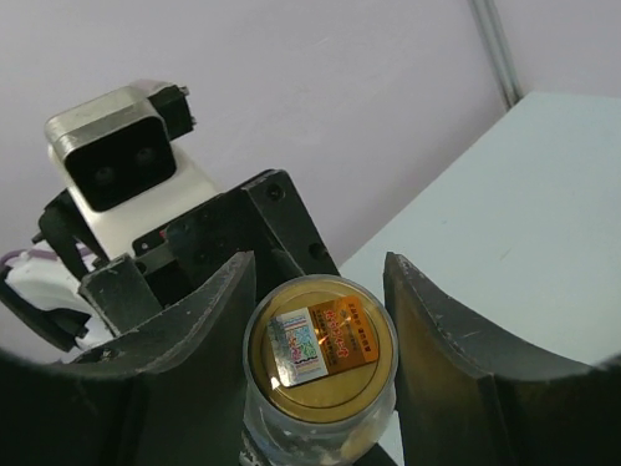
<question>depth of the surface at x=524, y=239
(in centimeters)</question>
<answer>Around 70.7cm.</answer>
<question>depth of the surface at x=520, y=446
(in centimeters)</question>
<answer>The depth is 5.6cm.</answer>
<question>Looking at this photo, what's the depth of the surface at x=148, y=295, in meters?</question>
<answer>0.196m from the camera.</answer>
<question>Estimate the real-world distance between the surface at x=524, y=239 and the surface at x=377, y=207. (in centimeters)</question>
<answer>Best guess: 31.6cm.</answer>
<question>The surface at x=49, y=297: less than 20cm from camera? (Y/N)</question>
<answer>N</answer>
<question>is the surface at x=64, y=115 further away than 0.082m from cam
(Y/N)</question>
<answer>Y</answer>
